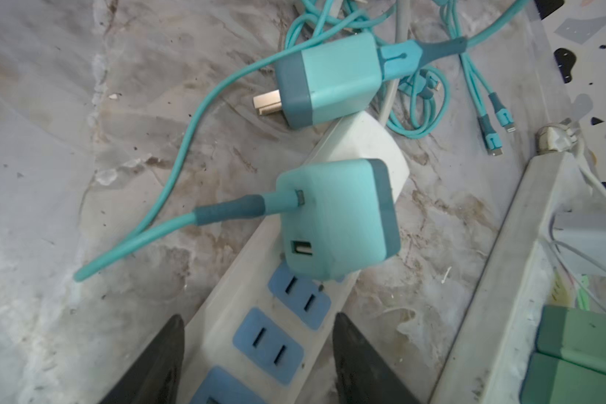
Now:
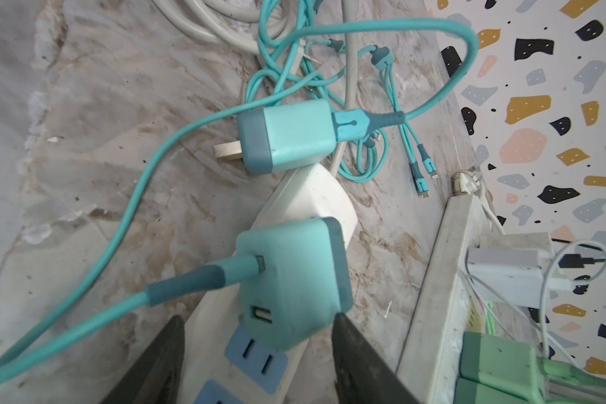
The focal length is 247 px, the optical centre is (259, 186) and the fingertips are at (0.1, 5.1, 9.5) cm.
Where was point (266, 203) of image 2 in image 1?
[308, 156]
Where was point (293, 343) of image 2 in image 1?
[334, 273]
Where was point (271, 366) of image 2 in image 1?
[314, 304]
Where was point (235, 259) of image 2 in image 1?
[274, 193]
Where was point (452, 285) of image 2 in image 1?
[530, 253]
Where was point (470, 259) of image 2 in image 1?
[557, 225]
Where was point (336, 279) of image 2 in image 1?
[381, 221]
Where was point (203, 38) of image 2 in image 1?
out of view
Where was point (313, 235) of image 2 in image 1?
[355, 174]
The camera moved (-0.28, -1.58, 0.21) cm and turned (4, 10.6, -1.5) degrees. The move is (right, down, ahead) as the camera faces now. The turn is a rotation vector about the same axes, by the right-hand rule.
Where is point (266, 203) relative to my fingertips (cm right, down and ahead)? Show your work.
Match in image 1: (308, 156)
Lens distortion: small, but non-square pixels can throw off triangulation
Estimated depth ≈ 15.5 cm
Right of the camera ≈ 0.4 cm
Down from the camera ≈ 0.9 cm
From the fingertips = (right, down, depth) - fingertips = (0.4, 0.9, 15.5) - (0.1, 5.1, 9.5) = (0.3, -4.2, 6.0) cm
Would the fingertips close on that exact spot? no
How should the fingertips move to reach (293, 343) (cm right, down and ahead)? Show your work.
Match in image 1: (334, 273)
Lens distortion: small
Without the rotation = (334, 273) rotated by (-4, -10.6, 1.5) degrees = (285, 291)
Shift in y = 291 - 343 = -52 px
Pixels from centre = 291 - 186 = 105 px
Depth = (focal length * move down - pixels from centre * move ahead) / shift = (247 * (-1.58) - 105 * 0.21) / (-52) = (-390.26 - 22.05) / (-52) = -412.31 / (-52) = 7.9 cm
Right of the camera ≈ 1.1 cm
Down from the camera ≈ 4.7 cm
From the fingertips = (right, down, depth) - fingertips = (1.1, 4.7, 7.9) - (0.1, 5.1, 9.5) = (1.0, -0.4, -1.6) cm
Would the fingertips close on that exact spot? maybe
